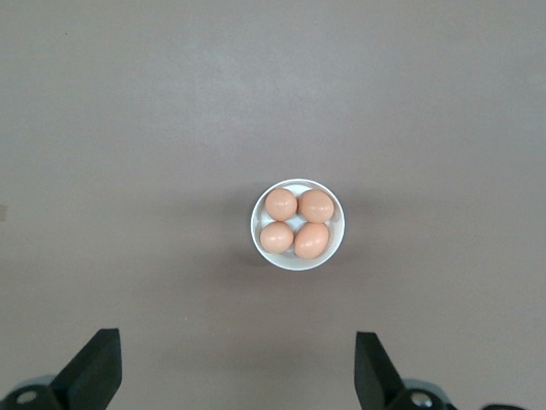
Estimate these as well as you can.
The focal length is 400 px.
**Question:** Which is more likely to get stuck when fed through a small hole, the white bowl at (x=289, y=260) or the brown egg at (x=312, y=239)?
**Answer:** The white bowl

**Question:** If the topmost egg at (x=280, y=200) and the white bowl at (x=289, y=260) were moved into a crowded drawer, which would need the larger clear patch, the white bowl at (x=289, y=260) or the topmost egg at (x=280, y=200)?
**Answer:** The white bowl

